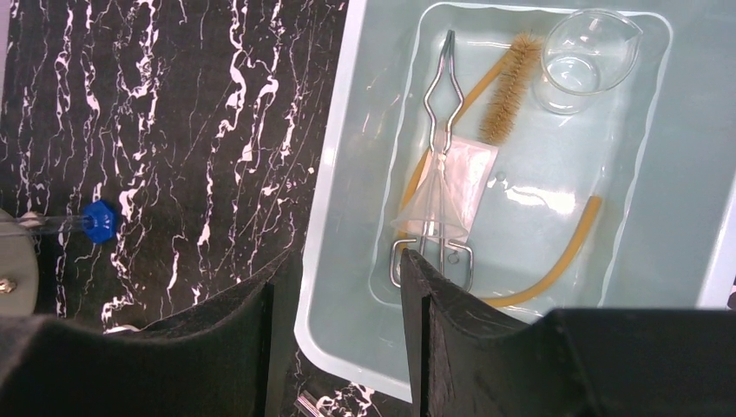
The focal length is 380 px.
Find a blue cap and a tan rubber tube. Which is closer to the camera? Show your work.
Blue cap: pixel (98, 210), depth ≈ 47.6 cm
Tan rubber tube: pixel (566, 262), depth ≈ 31.7 cm
Compare the depths: 31.7 < 47.6
Answer: tan rubber tube
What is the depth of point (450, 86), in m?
0.337
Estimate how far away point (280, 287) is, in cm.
11.1
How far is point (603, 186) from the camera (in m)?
0.306
